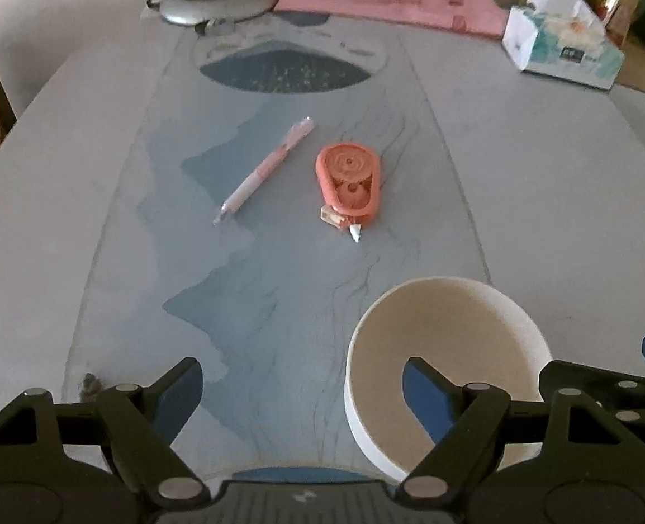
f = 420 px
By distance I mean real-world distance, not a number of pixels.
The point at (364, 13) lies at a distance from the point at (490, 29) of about 0.19 m.
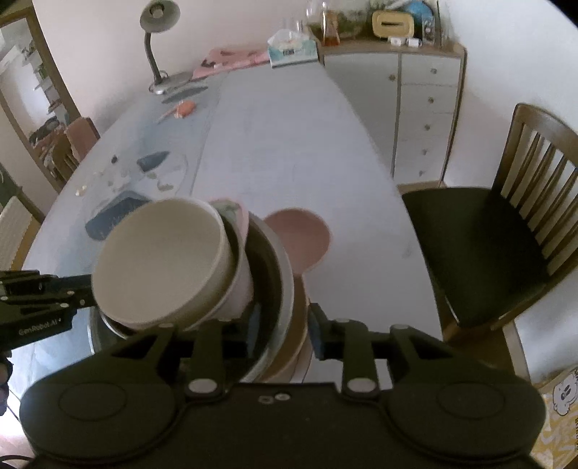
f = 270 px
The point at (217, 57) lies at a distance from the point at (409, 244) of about 1.15 m.
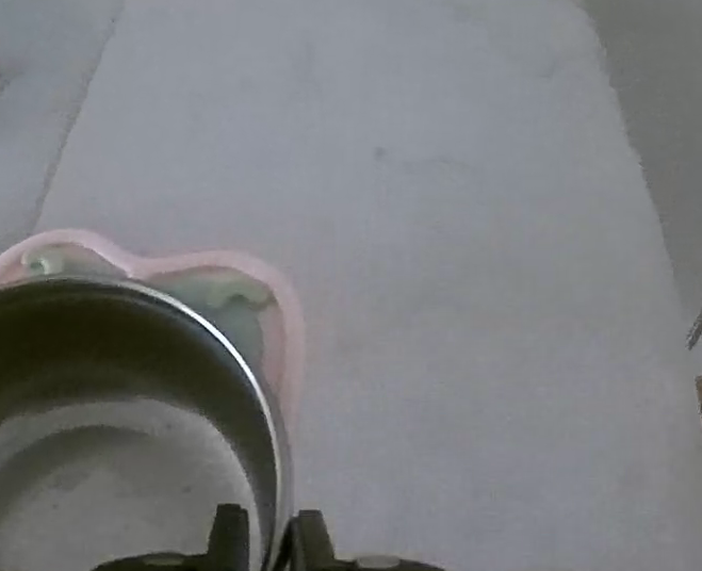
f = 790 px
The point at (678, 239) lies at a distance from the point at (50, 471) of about 0.85 m.
